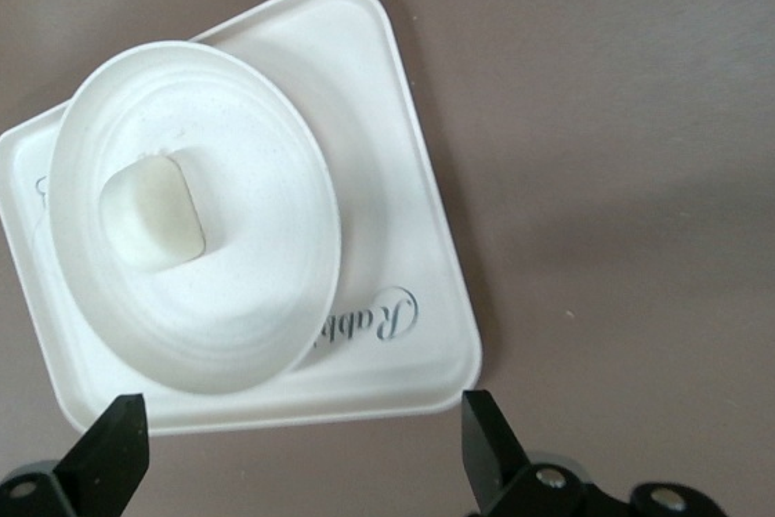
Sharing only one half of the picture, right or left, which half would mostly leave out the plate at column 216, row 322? Right
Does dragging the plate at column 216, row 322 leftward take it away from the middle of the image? Yes
